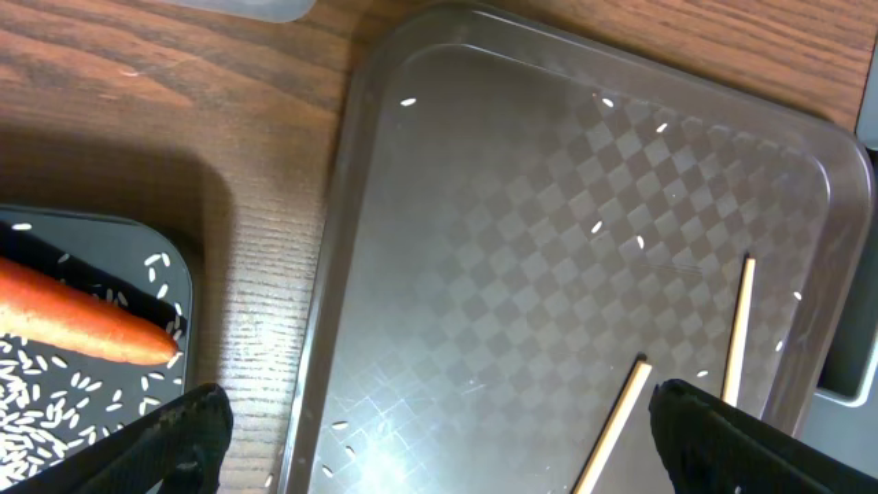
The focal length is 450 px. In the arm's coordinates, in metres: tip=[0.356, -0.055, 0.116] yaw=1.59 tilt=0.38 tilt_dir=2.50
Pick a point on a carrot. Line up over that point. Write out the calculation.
Carrot: at (52, 314)
Going straight down, the gripper lands at: (379, 279)
Gap right in the picture ≈ -0.126 m
Gap up in the picture ≈ -0.005 m
Picture right, in the arm's axes = (cos(yaw), sin(yaw)) = (cos(1.59), sin(1.59)) = (-0.019, 1.000)
Picture up, in the arm's axes = (-sin(yaw), cos(yaw)) = (-1.000, -0.019)
Move = gap right × picture right + gap up × picture up = -0.126 × (-0.019, 1.000) + (-0.005) × (-1.000, -0.019) = (0.007, -0.126) m
New position = tip + move = (0.356, -0.055) + (0.007, -0.126) = (0.363, -0.181) m
Length of the move = √(0.007² + (-0.126)²) = 0.126 m
Lined up before the move (within 0.02 m)? 0.126 ≥ 0.02, so no
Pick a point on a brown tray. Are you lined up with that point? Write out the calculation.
Brown tray: at (565, 184)
Going straight down, the gripper lands at: (379, 279)
Gap right in the picture ≈ 0.094 m
Gap up in the picture ≈ 0.045 m
Picture right, in the arm's axes = (cos(yaw), sin(yaw)) = (cos(1.59), sin(1.59)) = (-0.019, 1.000)
Picture up, in the arm's axes = (-sin(yaw), cos(yaw)) = (-1.000, -0.019)
Move = gap right × picture right + gap up × picture up = 0.094 × (-0.019, 1.000) + 0.045 × (-1.000, -0.019) = (-0.047, 0.093) m
New position = tip + move = (0.356, -0.055) + (-0.047, 0.093) = (0.309, 0.038) m
Length of the move = √((-0.047)² + 0.093²) = 0.104 m
Lined up (within 0.02 m)? 0.104 ≥ 0.02, so no
